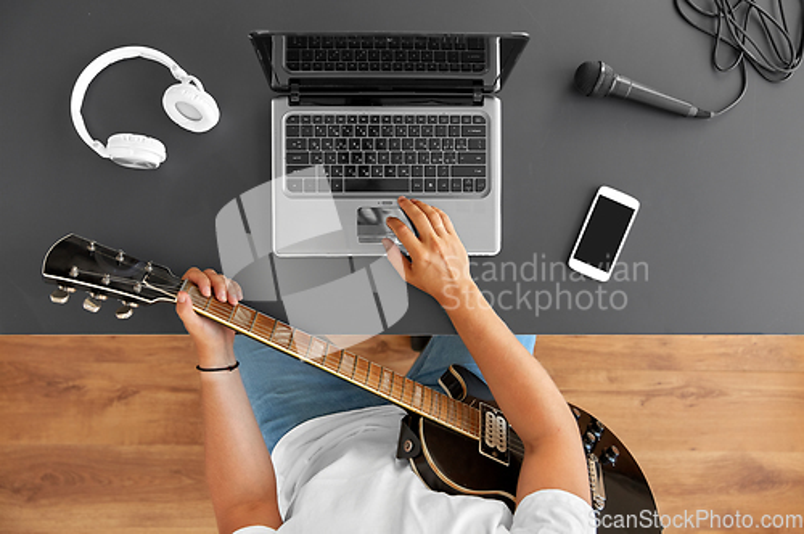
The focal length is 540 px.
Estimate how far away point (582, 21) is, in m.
0.808
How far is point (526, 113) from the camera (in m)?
0.805
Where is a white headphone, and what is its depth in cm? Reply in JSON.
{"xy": [172, 102], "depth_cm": 73.5}
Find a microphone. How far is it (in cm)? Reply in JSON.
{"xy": [629, 90], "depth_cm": 78.3}
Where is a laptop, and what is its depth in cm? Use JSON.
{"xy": [385, 134], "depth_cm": 77.3}
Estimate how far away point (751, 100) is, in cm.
81.1
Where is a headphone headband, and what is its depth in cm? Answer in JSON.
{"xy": [103, 65], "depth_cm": 76.7}
